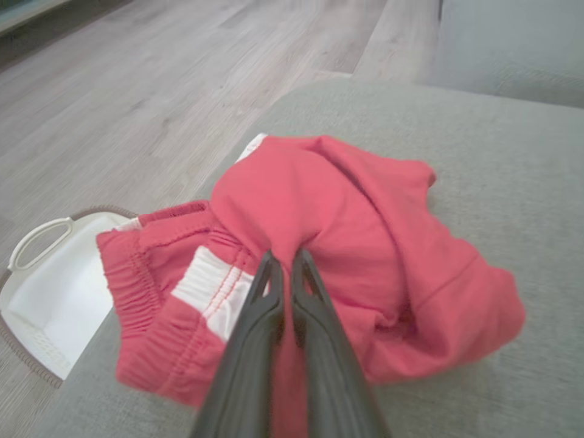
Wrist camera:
**Question:** Quick one: depth of pixel (311, 156) in centimetres?
**Answer:** 15

**Question:** Locate the white basket with one point. If something is missing from the image, reply "n/a".
**Answer:** (49, 292)

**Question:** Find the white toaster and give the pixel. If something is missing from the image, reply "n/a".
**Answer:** n/a

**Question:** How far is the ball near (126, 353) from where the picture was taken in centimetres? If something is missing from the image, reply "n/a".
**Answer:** n/a

